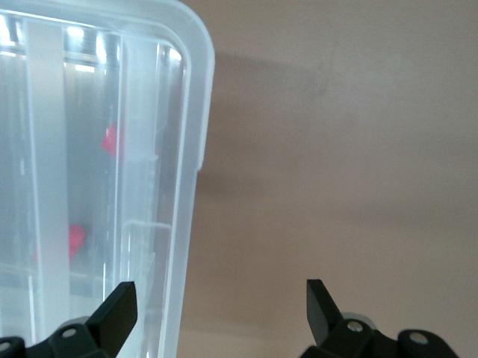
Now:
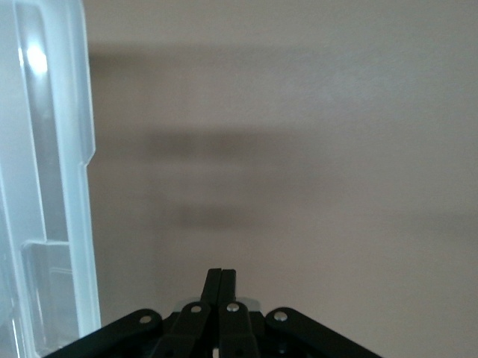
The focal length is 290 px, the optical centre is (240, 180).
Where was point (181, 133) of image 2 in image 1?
[339, 152]
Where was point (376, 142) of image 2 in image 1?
out of view
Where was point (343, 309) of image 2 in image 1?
[433, 300]
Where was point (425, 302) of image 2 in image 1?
out of view
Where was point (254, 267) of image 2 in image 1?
[371, 265]
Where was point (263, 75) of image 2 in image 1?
[419, 113]
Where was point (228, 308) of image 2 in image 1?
on the gripper
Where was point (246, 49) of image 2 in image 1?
[411, 90]
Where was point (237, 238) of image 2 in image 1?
[364, 241]
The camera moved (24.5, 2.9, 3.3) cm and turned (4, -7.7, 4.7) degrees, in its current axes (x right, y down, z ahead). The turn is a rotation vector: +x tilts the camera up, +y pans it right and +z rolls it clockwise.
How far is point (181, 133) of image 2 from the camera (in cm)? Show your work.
In image 1: (339, 152)
Lens distortion: small
With the camera's turn undone = (339, 152) rotated by (-4, 7.7, -4.7) degrees = (382, 161)
Disparity in x = 382 - 181 = 201 px
Pixels from centre = 382 - 240 = 142 px
Depth = (focal length * move right - pixels from centre * move ahead) / disparity = (290 * 24.5 - 142 * 3.3) / 201 = (7105 - 468.6) / 201 = 6636.4 / 201 = 33.0 cm
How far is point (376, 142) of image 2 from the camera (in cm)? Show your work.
In image 1: out of view, so can't triangulate
Estimated depth ~ 30.5 cm
